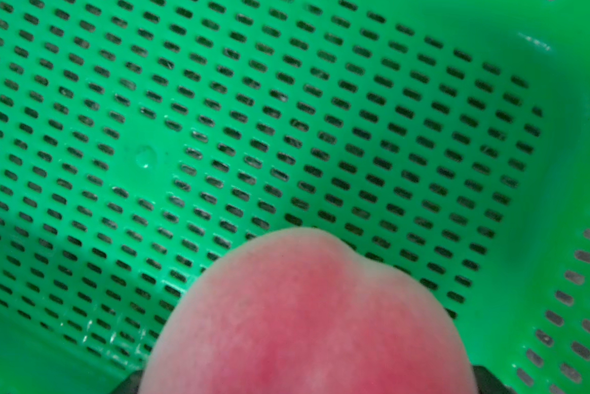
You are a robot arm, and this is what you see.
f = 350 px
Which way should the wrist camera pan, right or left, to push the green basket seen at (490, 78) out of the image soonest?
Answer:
Left
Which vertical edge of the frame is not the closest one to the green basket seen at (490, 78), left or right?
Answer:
Left
